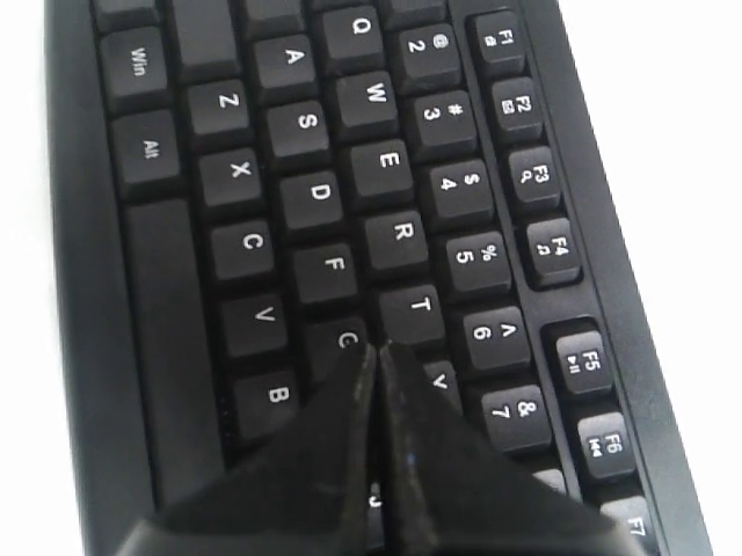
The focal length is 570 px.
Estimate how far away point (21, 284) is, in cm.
15.8
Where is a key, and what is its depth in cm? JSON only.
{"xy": [145, 145], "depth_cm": 14.7}
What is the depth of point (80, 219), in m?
0.147
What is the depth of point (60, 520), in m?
0.148
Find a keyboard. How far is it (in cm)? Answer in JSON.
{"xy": [295, 182], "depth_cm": 14.5}
